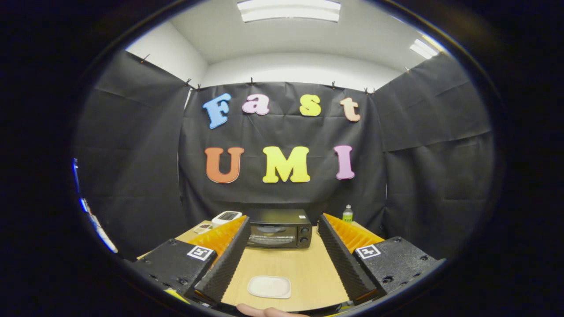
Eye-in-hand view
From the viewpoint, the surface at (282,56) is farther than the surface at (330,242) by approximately 133 centimetres.
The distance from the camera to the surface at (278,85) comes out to 122 centimetres.
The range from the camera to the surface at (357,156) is 110 centimetres.
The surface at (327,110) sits 121 centimetres from the camera.
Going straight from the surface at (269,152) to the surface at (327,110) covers 71 centimetres.
